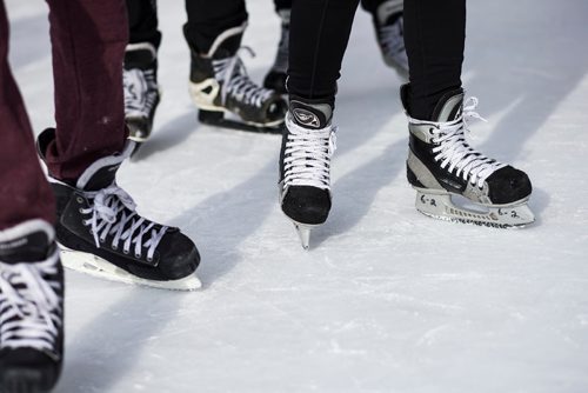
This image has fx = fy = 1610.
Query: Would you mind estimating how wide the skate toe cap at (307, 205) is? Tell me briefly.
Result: Looks like 8 centimeters.
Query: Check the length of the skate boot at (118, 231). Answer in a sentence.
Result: That's around 33 centimeters.
